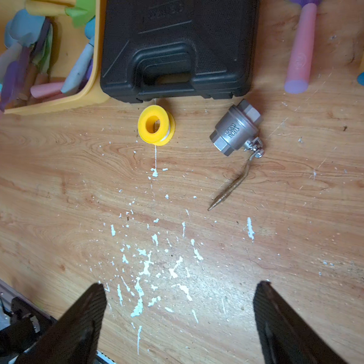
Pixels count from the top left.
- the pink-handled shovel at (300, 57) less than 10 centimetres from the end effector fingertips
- No.
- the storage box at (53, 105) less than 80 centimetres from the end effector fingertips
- Yes.
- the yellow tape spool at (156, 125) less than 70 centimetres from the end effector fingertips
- Yes.
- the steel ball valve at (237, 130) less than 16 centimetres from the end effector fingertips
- No.
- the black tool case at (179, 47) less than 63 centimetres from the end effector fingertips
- Yes.
